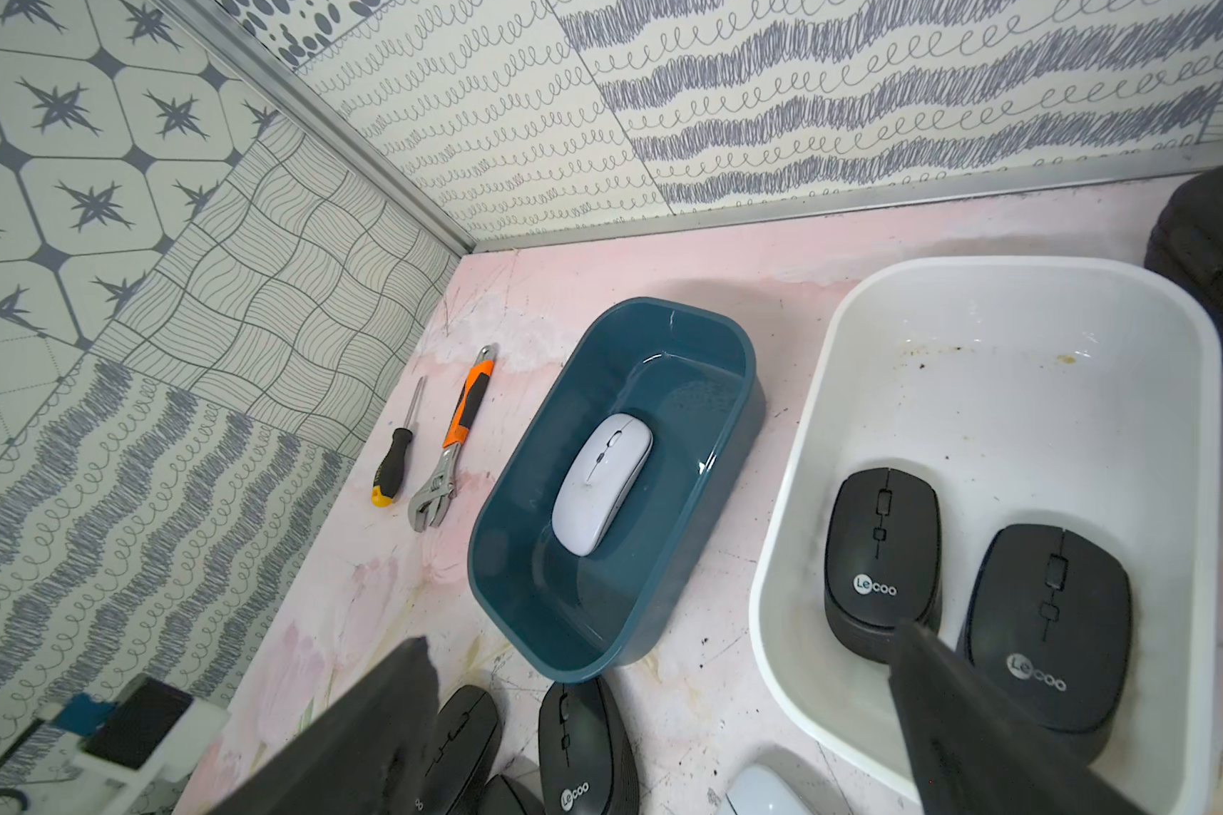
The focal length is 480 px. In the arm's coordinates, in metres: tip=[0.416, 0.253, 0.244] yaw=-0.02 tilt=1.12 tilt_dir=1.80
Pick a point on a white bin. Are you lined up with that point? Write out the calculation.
White bin: pixel (1020, 264)
Going straight down, the gripper lands at: (843, 708)
Error right in the picture ~ 0.138 m
Error up in the picture ~ 0.184 m
Picture right, in the arm's axes = (cos(yaw), sin(yaw)) = (cos(-0.02), sin(-0.02)) = (1.000, -0.020)
Picture up, in the arm's axes = (-sin(yaw), cos(yaw)) = (0.020, 1.000)
Move = error right * picture right + error up * picture up = 0.138 * (1.000, -0.020) + 0.184 * (0.020, 1.000) = (0.142, 0.181) m
Target = tip + move = (0.416, 0.253) + (0.142, 0.181) = (0.558, 0.434) m
Length of the move = sqrt(0.142**2 + 0.181**2) = 0.230 m
Lined up (within 0.02 m)? 0.230 >= 0.02, so no
